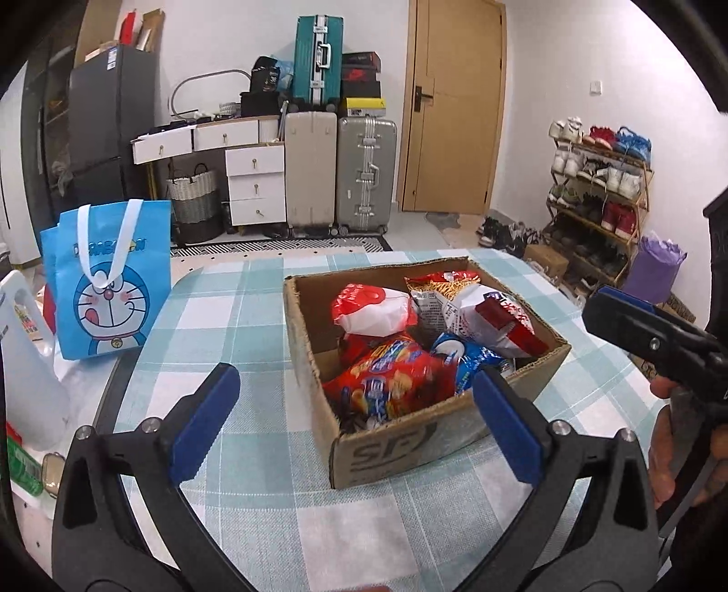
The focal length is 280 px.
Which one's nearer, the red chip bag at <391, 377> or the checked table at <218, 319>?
It's the red chip bag.

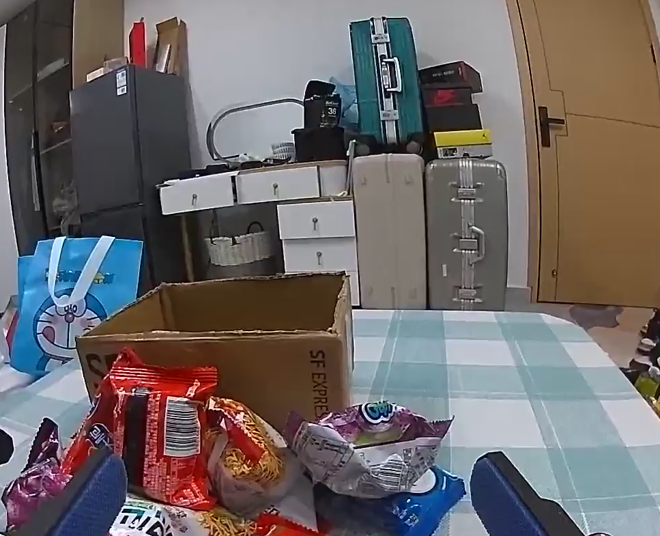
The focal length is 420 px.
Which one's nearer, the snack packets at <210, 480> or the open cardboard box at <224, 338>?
It's the snack packets.

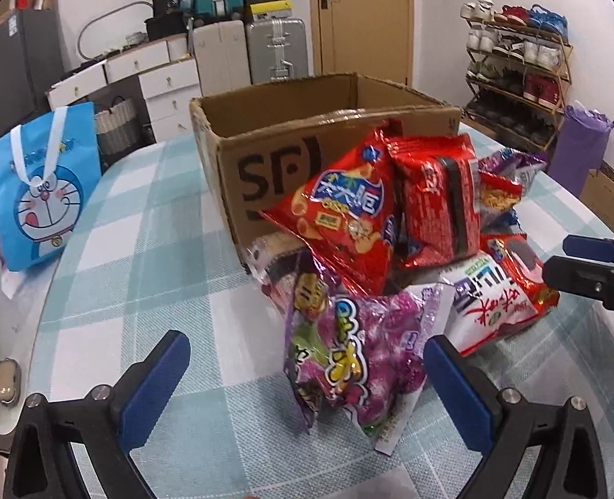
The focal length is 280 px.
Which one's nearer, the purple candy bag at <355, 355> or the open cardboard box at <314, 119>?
It's the purple candy bag.

